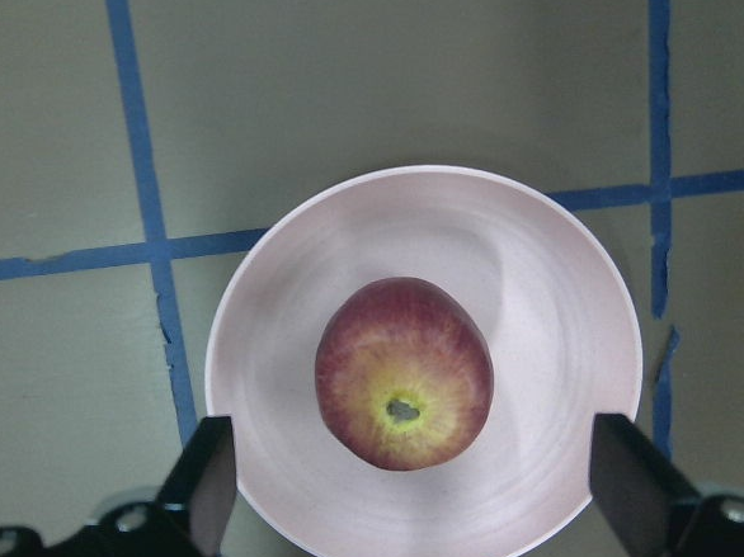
Input: On which side of the wide pale pink plate at <542, 289> do the gripper's jaws appear in the photo, left or right?
Output: left
Input: Direction check: does moving the red apple to the wide pale pink plate at <542, 289> mean going left or right in the image?
Output: right
Input: In the camera frame, which vertical direction should the end effector take to move away from the wide pale pink plate at <542, 289>: up or down?
Output: down
